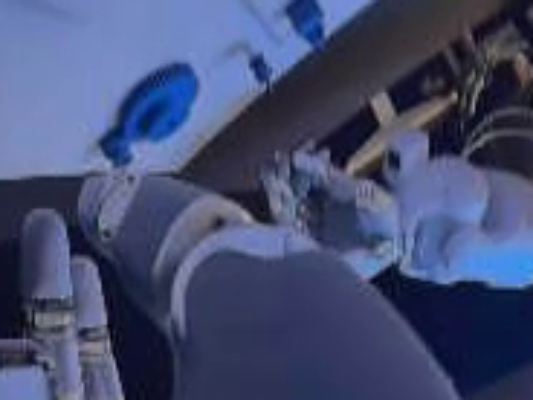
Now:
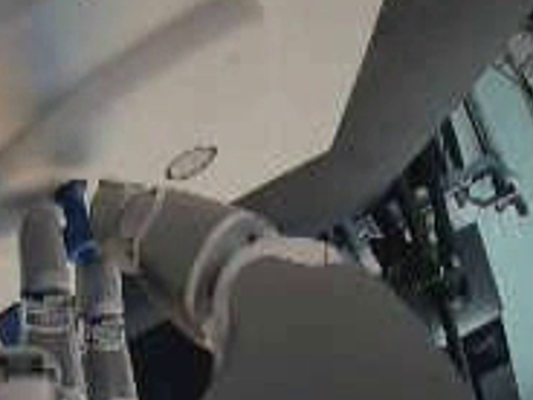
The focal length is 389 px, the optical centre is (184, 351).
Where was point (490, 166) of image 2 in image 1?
out of view
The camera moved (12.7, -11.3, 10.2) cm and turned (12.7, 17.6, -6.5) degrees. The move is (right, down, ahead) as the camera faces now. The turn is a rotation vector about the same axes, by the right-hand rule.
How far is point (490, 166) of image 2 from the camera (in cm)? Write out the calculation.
Same point in image 1: out of view, so can't triangulate
Estimated depth ≈ 108.0 cm
